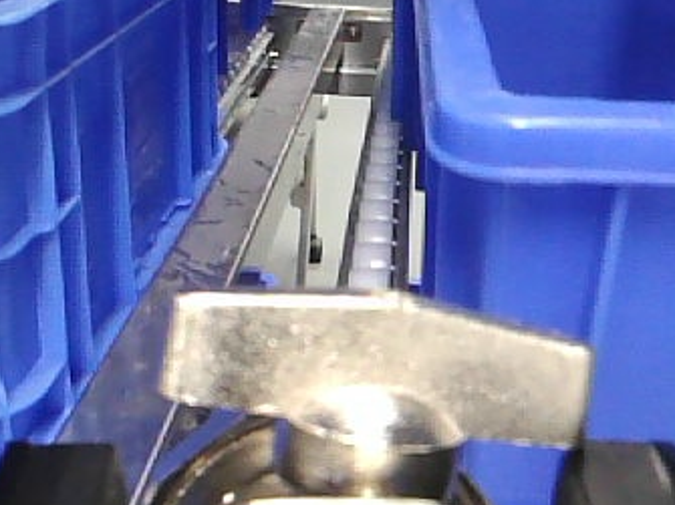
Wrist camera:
### What is the depth value of the surface at (49, 264)?
0.355 m

### What is the Euclidean distance between the surface at (337, 35) and the surface at (488, 385)?
0.960 m

### In terms of distance from the camera, does the surface at (109, 176) exceed the surface at (337, 35)? Answer yes or no.
no

### between the surface at (230, 208) and the surface at (488, 385) which is further from camera
the surface at (230, 208)

### Using depth, how far is the surface at (115, 35) from the surface at (49, 264)?
0.105 m

### hey which is further back, the surface at (115, 35) or the surface at (583, 192)
the surface at (115, 35)

### I need the actual distance from the surface at (109, 176) to the surface at (230, 208), not the on-screen one.
0.164 m

